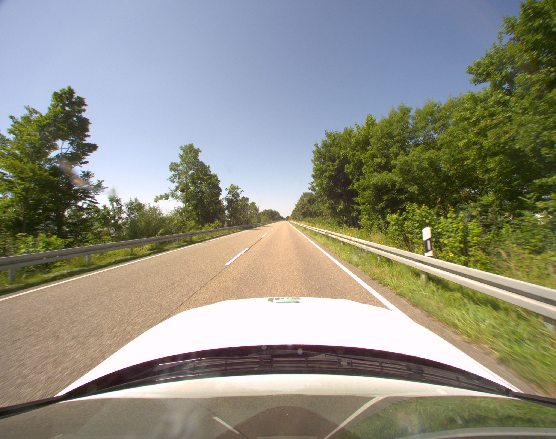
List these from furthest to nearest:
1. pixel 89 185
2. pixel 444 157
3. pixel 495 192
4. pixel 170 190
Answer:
pixel 170 190 → pixel 89 185 → pixel 444 157 → pixel 495 192

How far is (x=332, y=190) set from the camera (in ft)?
89.4

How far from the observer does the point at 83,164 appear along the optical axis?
16.0 meters

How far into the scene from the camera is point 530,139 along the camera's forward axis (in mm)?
4488

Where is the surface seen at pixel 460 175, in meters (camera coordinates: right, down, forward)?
(10.88, -2.55, 12.66)

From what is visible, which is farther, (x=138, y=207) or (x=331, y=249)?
(x=138, y=207)

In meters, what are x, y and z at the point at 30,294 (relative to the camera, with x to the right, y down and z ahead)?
(-5.49, 1.66, 4.55)

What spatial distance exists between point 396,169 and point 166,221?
19027 mm

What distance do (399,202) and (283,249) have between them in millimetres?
10219

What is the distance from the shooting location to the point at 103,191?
705 inches

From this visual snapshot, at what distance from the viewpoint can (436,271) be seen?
3.80 metres

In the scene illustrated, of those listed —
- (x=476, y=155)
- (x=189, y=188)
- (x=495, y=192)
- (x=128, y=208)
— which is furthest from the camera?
(x=189, y=188)

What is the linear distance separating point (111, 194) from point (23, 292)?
2272 centimetres

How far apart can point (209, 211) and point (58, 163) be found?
79.1 feet

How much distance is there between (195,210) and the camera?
122ft

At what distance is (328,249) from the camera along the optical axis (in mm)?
10316

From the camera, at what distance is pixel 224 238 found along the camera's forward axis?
1764cm

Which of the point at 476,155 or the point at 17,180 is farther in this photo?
the point at 17,180

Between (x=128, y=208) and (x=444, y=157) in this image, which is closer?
(x=444, y=157)

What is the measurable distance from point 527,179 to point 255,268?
33.7 ft

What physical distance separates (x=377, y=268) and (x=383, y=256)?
587 mm

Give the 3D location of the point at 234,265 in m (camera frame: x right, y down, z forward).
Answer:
(-1.62, 1.58, 7.13)

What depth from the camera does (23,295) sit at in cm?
450
